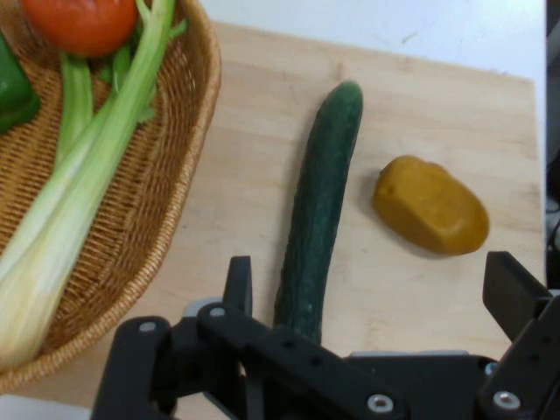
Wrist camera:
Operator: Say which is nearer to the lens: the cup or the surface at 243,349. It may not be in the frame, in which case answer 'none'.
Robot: none
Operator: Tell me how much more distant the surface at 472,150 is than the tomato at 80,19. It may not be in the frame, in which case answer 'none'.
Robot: 0.077 metres
